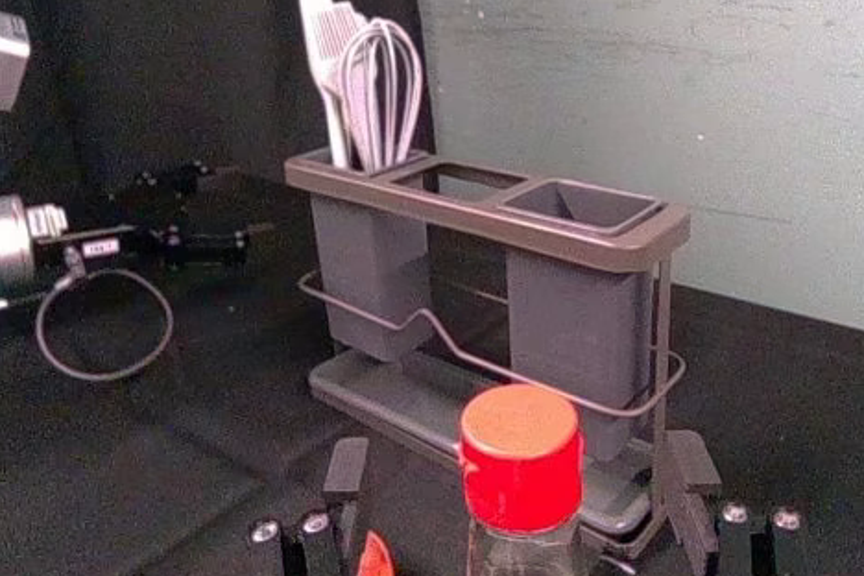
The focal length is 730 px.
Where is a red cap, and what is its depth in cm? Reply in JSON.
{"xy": [519, 429], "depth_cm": 16.9}
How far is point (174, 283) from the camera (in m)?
0.644
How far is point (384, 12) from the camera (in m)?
1.024
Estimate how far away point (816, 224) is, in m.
0.800
